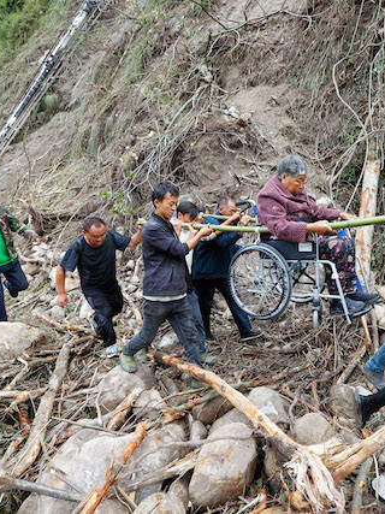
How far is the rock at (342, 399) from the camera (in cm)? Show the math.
Endpoints: (346, 384), (346, 418)
Actual size ≈ 26.3 cm
Apparent size = 418 − 384 = 34 px
Focal length ≈ 390 px
Depth = focal length × actual size ÷ apparent size = 390 × 26.3 ÷ 34 = 301.7 cm
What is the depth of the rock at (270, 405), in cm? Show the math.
Endpoints: (254, 388), (288, 422)
Actual size ≈ 35.8 cm
Apparent size = √((288 − 254)² + (422 − 388)²) = 48 px
Depth = focal length × actual size ÷ apparent size = 390 × 35.8 ÷ 48 = 290.9 cm
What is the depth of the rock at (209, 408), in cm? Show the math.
Endpoints: (195, 419), (225, 398)
Actual size ≈ 28.9 cm
Apparent size = √((225 − 195)² + (419 − 398)²) = 37 px
Depth = focal length × actual size ÷ apparent size = 390 × 28.9 ÷ 37 = 304.6 cm
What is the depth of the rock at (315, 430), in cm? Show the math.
Endpoints: (290, 430), (335, 430)
Actual size ≈ 29.2 cm
Apparent size = 335 − 290 = 45 px
Depth = focal length × actual size ÷ apparent size = 390 × 29.2 ÷ 45 = 253.1 cm
